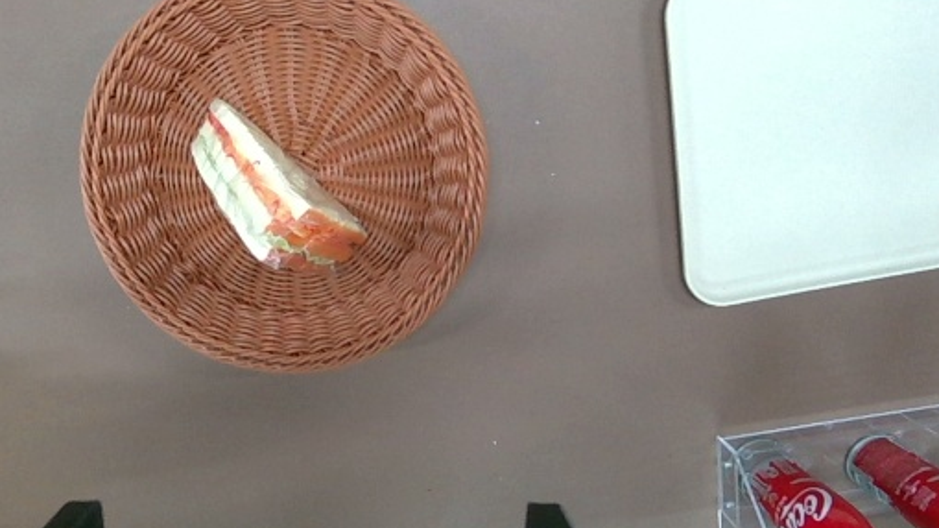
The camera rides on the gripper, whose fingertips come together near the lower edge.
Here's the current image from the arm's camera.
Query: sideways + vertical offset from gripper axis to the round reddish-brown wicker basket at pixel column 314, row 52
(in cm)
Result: 3.0 cm left, 16.1 cm up
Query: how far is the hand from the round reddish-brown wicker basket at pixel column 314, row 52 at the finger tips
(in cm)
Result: 43.2 cm
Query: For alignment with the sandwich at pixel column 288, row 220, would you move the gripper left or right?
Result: left
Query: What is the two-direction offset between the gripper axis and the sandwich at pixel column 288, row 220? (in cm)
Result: 4.0 cm left, 4.4 cm up
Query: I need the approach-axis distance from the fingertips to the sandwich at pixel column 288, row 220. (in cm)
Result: 29.8 cm
